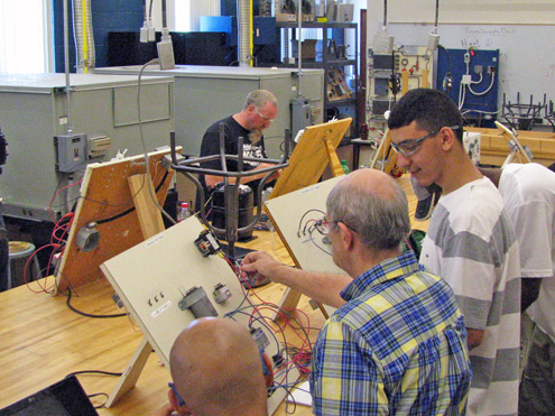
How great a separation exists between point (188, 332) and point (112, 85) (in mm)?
3781

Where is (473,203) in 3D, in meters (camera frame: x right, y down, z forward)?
(0.49, -0.01, 1.79)

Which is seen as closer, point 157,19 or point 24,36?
point 24,36

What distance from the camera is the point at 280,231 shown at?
2584mm

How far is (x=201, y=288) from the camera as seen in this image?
214 centimetres

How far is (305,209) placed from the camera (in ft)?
8.91

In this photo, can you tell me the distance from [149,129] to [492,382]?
12.1 feet

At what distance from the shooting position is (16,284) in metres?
4.17

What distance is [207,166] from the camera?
3815mm

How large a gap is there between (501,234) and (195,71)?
4.52 m

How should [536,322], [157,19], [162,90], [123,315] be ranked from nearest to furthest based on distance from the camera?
[536,322], [123,315], [162,90], [157,19]

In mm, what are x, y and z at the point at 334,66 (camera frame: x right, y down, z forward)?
(781, -1930, 9844)

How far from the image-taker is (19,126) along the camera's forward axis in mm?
4378

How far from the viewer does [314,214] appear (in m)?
2.74

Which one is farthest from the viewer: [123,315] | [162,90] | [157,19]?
[157,19]

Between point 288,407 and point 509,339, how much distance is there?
0.66 meters

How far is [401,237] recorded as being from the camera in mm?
1440

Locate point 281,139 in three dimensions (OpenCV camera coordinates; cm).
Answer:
(4, -55, 580)

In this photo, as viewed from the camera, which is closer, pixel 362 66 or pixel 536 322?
pixel 536 322

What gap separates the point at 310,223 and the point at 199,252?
0.58 m

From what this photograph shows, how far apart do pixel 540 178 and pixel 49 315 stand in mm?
1785

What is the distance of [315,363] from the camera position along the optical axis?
1.29 metres

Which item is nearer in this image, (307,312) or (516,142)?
(307,312)
